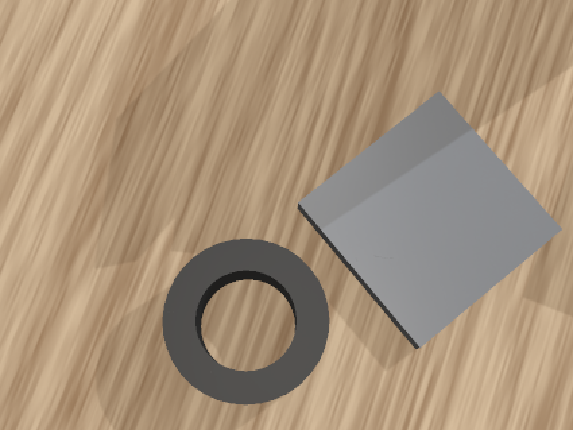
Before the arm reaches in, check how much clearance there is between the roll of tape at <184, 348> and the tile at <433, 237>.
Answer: 1.3 centimeters
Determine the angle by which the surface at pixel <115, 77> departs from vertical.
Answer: 90 degrees
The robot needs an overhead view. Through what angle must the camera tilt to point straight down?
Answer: 14 degrees
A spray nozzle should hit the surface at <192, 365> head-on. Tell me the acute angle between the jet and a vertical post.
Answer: 0 degrees
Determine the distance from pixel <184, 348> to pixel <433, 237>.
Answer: 9.1 centimeters
